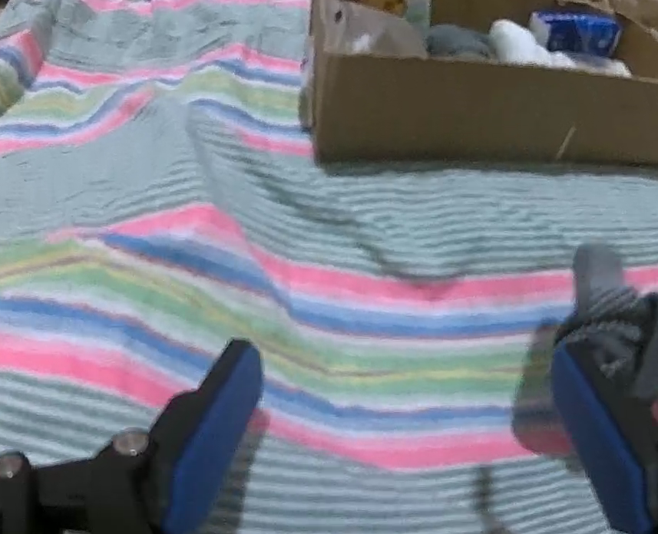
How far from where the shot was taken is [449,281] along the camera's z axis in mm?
218

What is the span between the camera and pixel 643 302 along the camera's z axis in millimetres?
141

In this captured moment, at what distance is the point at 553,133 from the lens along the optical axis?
234 millimetres

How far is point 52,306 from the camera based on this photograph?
0.135 meters

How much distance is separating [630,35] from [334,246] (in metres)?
0.303

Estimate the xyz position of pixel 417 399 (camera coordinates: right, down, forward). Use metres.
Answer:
(0.035, 0.055, 0.186)

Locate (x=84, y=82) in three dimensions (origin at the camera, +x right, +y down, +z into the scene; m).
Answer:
(-0.187, -0.129, 0.295)

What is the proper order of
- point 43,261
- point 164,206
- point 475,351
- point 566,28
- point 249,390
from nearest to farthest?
point 249,390
point 43,261
point 164,206
point 475,351
point 566,28

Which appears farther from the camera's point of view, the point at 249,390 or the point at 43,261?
the point at 43,261

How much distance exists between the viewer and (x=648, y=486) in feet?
0.201

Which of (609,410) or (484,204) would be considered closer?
(609,410)

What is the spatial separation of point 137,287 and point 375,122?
0.453 ft

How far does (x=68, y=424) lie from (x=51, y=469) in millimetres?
38

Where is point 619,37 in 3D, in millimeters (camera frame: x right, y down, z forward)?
(235, -188, 299)

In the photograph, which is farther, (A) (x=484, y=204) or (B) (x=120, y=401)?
(A) (x=484, y=204)

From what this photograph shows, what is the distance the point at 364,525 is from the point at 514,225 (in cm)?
16.2

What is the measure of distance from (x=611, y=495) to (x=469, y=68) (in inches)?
7.32

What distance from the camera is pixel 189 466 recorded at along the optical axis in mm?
81

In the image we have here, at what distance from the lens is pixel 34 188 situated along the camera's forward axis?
22.1 centimetres

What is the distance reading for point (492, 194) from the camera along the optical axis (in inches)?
9.18

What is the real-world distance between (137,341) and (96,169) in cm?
12.1

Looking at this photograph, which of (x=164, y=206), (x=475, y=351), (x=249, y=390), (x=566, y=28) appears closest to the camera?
(x=249, y=390)

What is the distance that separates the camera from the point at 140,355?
0.443 feet
